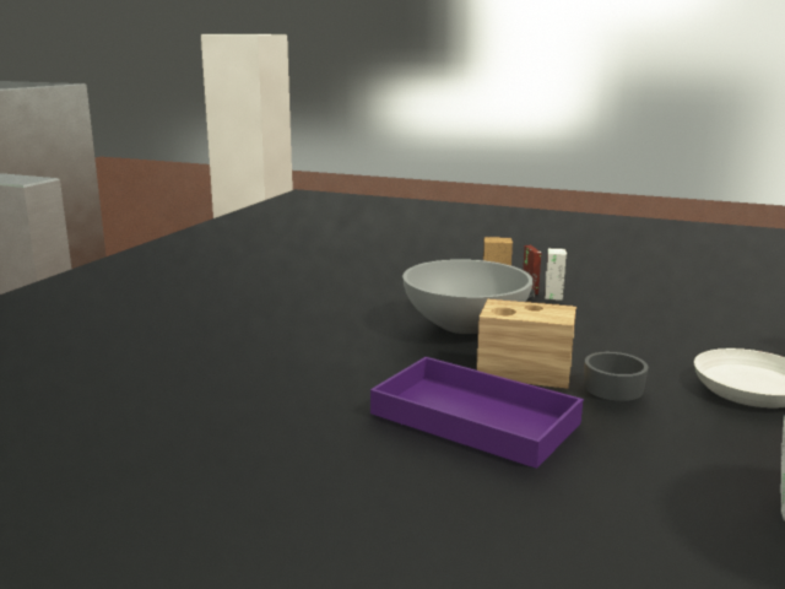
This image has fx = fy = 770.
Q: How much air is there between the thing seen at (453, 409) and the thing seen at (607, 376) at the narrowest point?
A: 5.4 centimetres
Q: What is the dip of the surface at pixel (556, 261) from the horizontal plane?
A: 90 degrees
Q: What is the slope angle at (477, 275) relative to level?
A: 68 degrees
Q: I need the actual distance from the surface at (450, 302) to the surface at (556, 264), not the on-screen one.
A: 20.8 centimetres
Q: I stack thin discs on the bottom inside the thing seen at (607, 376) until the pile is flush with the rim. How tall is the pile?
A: 2.2 centimetres
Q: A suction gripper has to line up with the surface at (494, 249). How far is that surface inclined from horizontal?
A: 90 degrees
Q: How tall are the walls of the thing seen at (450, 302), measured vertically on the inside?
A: 5.2 centimetres
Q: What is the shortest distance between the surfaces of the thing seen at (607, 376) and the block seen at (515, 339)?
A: 1.2 centimetres
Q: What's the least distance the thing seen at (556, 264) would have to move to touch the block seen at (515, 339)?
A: 20.1 centimetres
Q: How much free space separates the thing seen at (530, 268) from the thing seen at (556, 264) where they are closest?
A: 0.8 centimetres
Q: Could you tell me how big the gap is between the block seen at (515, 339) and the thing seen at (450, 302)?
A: 2.2 centimetres
